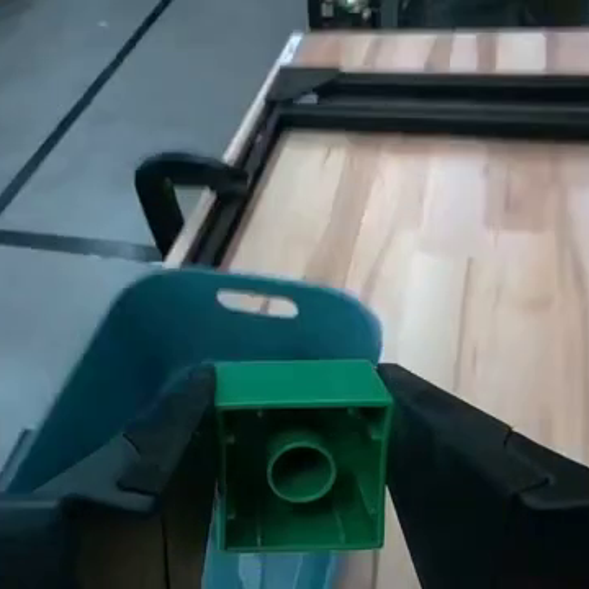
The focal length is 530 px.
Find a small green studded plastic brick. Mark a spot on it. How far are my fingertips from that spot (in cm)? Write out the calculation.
Where the fingertips would meet: at (294, 392), depth ≈ 11.0 cm
Small green studded plastic brick: at (303, 411), depth ≈ 10.1 cm
Forward = object depth − fingertip depth = 10.1 − 11.0 = -0.9 cm
Right of the fingertips ≈ 0.1 cm
Down from the fingertips ≈ 0.2 cm
Total distance = √(forward² + right² + down²) = √((-0.9)² + 0.1² + 0.2²) = 0.9 cm
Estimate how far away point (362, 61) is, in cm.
56.2
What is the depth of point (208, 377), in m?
0.099
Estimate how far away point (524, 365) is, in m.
0.312
